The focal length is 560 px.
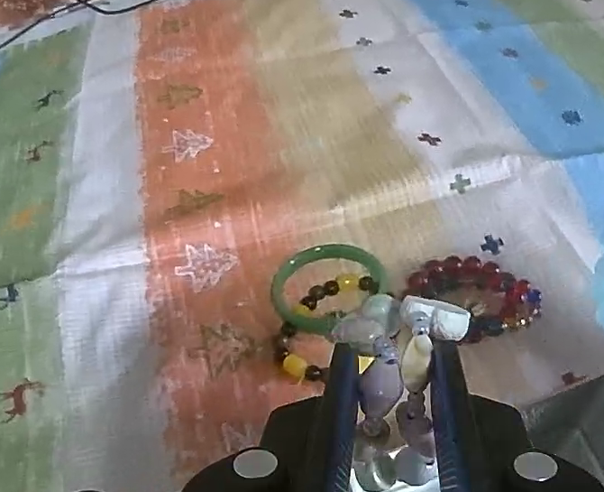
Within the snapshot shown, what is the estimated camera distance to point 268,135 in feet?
1.48

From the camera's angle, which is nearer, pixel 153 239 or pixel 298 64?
pixel 153 239

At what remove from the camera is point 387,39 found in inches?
21.24

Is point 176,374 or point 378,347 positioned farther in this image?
point 176,374

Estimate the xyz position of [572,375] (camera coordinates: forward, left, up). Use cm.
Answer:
(29.7, -16.0, -7.9)

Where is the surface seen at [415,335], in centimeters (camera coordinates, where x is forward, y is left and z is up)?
(12.0, -2.5, -2.0)

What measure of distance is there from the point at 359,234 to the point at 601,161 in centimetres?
21.2

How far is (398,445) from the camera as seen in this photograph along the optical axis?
4.50 inches

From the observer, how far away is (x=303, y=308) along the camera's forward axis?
344 mm

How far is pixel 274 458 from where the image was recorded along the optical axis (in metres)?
0.08

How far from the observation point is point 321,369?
12.31 inches

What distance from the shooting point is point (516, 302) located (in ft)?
1.08

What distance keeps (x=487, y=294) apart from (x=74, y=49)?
1.680 ft

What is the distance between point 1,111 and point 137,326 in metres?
0.33

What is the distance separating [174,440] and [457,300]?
191 millimetres

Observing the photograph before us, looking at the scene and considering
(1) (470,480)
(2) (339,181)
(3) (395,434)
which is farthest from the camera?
(2) (339,181)

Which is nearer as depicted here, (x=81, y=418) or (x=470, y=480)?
(x=470, y=480)

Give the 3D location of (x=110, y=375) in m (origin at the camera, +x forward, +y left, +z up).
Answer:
(0.317, 0.118, -0.078)

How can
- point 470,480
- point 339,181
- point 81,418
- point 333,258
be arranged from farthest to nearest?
point 339,181
point 333,258
point 81,418
point 470,480

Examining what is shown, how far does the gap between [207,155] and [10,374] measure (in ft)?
0.75

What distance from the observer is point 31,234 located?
39.7 centimetres

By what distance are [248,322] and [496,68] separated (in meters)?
0.35

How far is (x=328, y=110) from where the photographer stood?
46.8 centimetres
